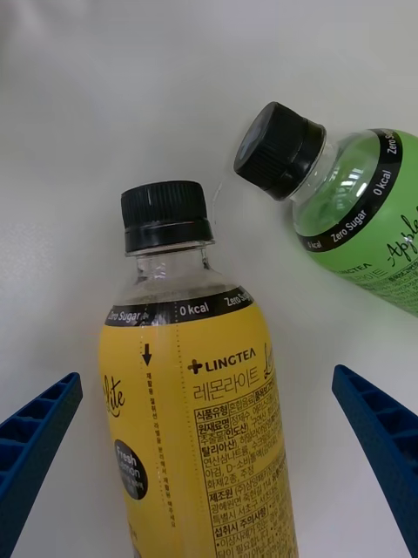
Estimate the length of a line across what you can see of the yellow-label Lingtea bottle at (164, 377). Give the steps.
Real size ≈ 5.8 cm
Edge pixels: (102, 385), (273, 364)
Size in the image = sqrt((273 - 102)^2 + (385 - 364)^2) = 172 px
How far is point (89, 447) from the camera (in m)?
0.152
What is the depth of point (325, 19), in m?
0.175
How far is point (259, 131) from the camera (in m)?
0.126
